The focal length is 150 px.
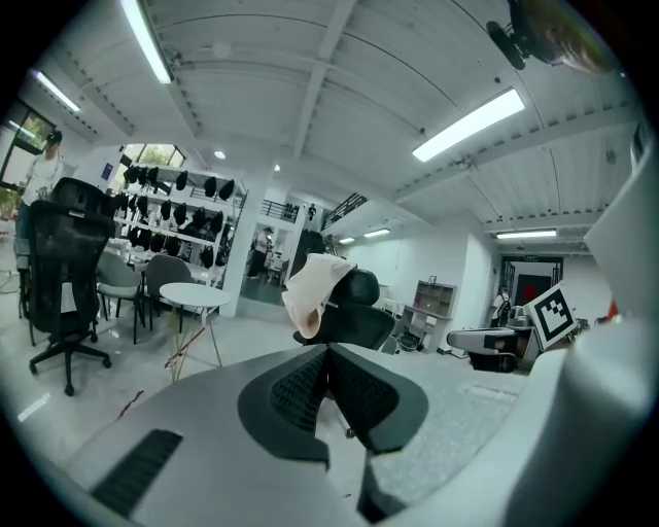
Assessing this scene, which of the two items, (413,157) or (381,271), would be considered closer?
(413,157)

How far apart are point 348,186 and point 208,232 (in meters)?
2.385

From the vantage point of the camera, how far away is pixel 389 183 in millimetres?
2670

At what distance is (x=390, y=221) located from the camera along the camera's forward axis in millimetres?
4279

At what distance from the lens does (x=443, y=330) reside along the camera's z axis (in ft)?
7.836

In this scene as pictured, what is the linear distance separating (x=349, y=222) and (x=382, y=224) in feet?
3.302

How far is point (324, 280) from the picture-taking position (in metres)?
0.521

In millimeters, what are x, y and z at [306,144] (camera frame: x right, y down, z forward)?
(-378, -1947, 2150)

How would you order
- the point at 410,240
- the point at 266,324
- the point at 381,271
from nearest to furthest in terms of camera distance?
the point at 266,324 → the point at 410,240 → the point at 381,271

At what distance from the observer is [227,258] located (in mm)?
2149

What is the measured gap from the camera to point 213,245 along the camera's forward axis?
1.573 m

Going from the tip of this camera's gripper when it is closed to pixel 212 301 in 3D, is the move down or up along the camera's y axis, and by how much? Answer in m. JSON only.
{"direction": "down", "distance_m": 0.185}

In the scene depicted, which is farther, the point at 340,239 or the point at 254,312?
the point at 340,239

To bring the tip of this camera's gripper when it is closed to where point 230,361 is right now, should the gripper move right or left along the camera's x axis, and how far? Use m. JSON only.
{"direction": "left", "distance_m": 0.952}

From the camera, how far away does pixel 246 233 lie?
7.024ft

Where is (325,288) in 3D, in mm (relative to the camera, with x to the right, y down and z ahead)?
(-13, 83, 520)

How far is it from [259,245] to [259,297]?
7.582 ft

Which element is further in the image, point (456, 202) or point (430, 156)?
point (456, 202)

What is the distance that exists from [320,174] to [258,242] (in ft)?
9.355

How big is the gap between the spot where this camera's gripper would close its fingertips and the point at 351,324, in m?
0.590

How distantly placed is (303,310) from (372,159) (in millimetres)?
2602

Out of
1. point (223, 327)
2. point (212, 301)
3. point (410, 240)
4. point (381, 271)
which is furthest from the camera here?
point (381, 271)

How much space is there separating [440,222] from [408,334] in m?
2.551

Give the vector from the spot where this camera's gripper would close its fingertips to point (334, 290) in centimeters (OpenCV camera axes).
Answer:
(1.0, 5.6, 52.3)

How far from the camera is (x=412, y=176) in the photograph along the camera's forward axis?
2.257 metres

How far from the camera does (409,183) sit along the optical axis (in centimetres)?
247.7

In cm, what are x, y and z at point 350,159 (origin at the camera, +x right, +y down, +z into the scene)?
(35.0, -176.3, 230.3)
